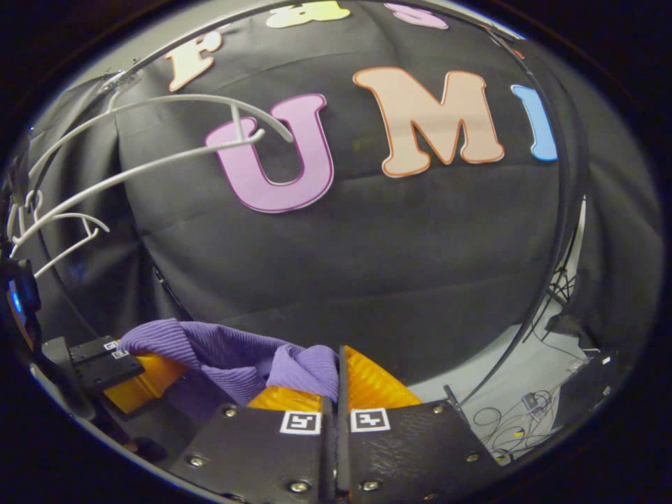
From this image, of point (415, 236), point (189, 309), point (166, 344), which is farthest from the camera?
point (189, 309)

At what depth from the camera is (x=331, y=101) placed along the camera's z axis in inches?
15.15

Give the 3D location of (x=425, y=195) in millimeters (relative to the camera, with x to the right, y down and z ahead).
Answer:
(211, -152, 485)

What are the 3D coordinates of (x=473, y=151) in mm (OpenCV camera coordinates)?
(332, -277, 413)

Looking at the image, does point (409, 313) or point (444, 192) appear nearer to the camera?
point (444, 192)

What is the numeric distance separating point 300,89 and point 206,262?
56.4cm

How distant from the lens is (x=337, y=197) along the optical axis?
0.503m

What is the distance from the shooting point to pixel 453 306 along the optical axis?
0.639m

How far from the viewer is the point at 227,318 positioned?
0.630 metres

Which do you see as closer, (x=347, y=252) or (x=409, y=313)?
(x=347, y=252)

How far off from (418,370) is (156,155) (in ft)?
4.468

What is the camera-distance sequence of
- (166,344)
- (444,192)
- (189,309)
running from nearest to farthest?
(166,344) < (444,192) < (189,309)

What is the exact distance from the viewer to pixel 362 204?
508 millimetres

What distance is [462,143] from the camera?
405 mm

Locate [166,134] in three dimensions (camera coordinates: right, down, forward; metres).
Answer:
(-0.476, -0.385, 0.408)

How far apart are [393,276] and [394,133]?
1.338ft

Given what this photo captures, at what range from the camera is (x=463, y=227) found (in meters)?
0.514

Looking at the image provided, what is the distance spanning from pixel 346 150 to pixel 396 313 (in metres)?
0.539

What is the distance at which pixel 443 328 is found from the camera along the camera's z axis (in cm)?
69.2

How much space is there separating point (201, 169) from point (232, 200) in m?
0.135

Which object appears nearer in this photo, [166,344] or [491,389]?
[166,344]

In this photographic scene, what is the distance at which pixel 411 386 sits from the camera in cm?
88.1

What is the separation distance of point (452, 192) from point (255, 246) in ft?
1.722
